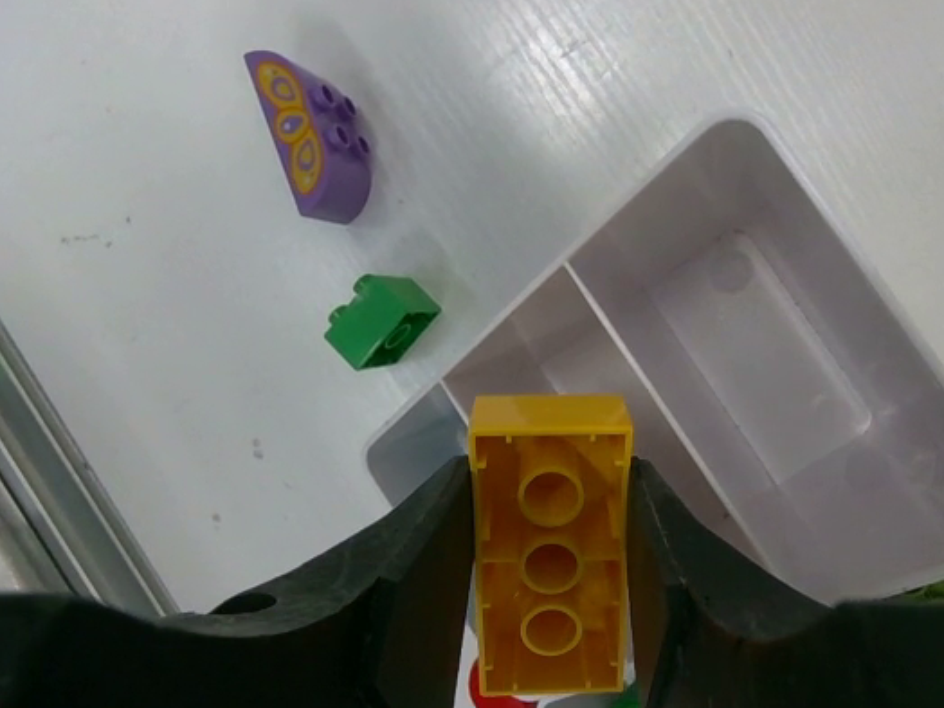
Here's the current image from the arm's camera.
After img = np.flipud(img), which side of the yellow lego at column 548, row 453 is the green lego at column 372, row 330 on, left or right? Answer in JSON. -> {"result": "left"}
If you scanned the image starting at its left edge, which would you reach last, the yellow lego at column 548, row 453 or the green lego at column 372, row 330? Answer in JSON. -> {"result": "the yellow lego"}
